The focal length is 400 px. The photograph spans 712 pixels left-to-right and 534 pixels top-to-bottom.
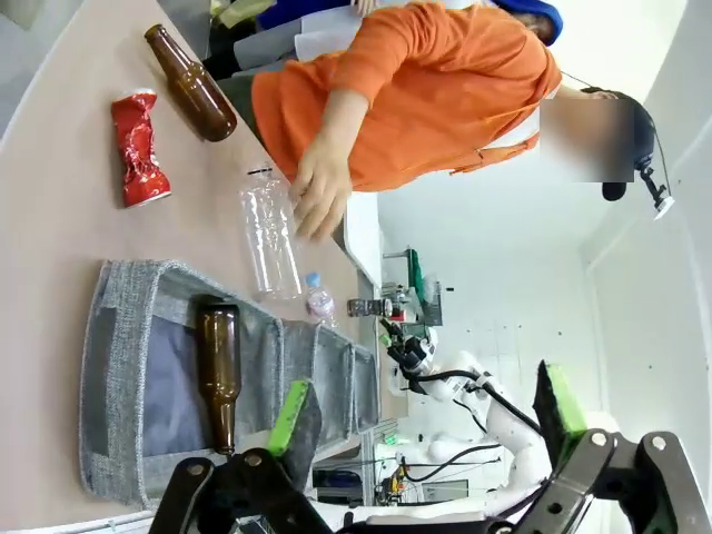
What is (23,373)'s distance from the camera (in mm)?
235

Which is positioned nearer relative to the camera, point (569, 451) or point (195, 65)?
point (569, 451)

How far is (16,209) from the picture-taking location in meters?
0.241

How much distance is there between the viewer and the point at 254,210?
675 millimetres

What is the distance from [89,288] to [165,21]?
368mm

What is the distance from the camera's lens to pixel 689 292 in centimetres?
207.3

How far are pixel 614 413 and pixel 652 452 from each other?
148.70 inches

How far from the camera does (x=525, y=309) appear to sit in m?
3.466

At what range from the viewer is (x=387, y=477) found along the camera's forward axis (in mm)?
2102

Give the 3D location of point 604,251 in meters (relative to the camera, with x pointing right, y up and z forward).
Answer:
(2.249, 0.189, 3.176)

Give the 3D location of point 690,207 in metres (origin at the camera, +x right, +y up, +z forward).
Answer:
(2.236, 0.438, 2.010)

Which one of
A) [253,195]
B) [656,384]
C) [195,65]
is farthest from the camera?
[656,384]

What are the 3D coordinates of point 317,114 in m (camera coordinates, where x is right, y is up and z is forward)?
(-0.079, 0.324, 0.779)

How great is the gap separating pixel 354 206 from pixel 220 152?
91.3 centimetres

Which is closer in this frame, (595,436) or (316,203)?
(595,436)

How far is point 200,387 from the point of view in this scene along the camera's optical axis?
1.495 ft

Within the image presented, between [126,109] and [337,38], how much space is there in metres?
1.025

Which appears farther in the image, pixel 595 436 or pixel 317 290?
pixel 317 290

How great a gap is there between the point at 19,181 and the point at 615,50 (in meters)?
2.729

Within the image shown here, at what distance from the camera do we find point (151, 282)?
0.302 meters

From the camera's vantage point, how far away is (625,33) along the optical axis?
1668mm

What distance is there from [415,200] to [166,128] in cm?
296.9

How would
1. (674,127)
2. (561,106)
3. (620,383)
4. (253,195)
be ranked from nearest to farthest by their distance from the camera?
(253,195)
(561,106)
(674,127)
(620,383)
